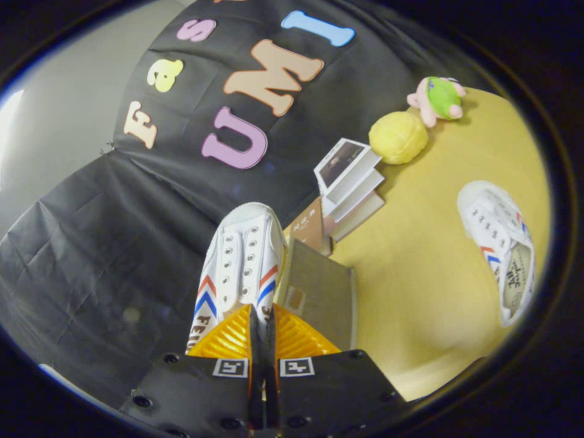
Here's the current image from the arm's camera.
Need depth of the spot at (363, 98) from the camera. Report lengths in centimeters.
66.1
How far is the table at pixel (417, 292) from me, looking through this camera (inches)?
9.0
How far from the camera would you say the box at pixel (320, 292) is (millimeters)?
274
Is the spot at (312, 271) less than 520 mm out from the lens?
yes
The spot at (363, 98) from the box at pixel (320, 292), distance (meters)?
0.855
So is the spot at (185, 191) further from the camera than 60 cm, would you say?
yes
